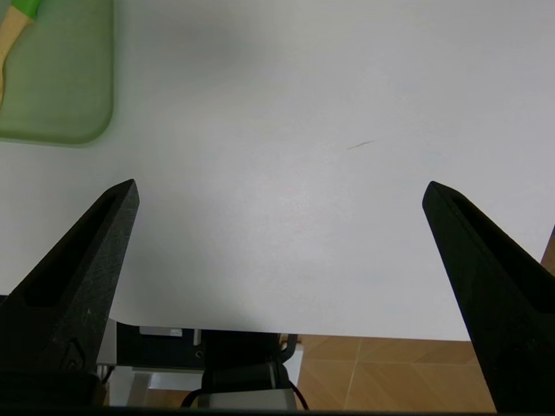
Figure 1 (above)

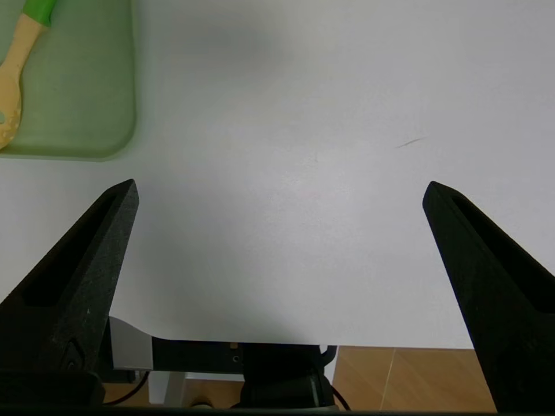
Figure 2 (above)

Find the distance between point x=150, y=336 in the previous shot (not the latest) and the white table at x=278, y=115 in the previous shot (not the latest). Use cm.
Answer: 33.4
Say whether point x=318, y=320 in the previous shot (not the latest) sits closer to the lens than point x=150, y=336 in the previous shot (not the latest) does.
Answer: yes
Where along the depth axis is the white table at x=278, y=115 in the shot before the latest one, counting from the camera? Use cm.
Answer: 30.7
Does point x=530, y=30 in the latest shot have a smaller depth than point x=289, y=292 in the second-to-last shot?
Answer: yes
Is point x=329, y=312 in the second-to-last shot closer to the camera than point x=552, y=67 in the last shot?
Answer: no
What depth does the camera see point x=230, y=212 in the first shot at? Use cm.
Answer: 32.5
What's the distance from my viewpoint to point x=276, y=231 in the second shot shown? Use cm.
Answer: 30.7
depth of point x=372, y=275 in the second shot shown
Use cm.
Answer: 32.7
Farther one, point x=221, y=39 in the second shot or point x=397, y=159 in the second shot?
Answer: point x=397, y=159 in the second shot
